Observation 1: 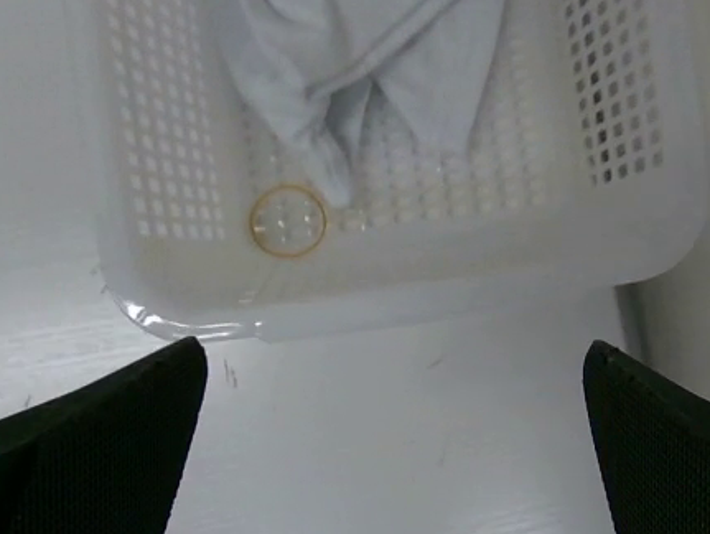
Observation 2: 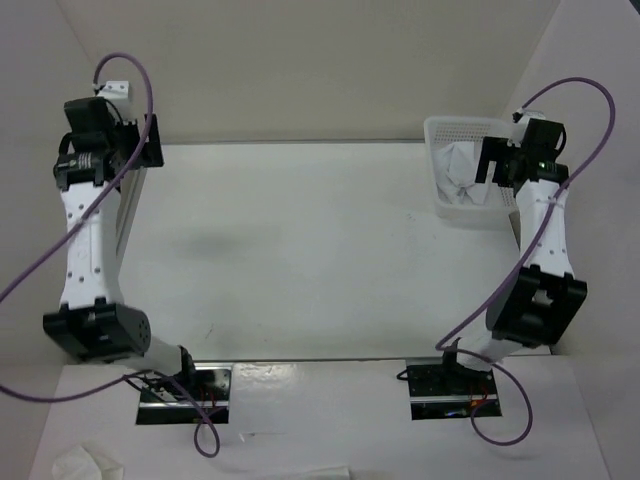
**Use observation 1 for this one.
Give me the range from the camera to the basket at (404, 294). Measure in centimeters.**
28.2 centimetres

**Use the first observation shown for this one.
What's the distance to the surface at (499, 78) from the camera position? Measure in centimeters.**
37.2 centimetres

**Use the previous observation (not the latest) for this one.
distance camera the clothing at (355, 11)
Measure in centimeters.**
35.6 centimetres

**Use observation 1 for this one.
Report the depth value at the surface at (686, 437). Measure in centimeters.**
8.7 centimetres

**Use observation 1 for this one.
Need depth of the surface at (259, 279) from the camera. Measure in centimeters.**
35.9 centimetres

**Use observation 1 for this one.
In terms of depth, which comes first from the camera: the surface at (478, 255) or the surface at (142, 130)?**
the surface at (142, 130)

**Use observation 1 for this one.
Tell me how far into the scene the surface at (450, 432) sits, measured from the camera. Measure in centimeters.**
37.7 centimetres

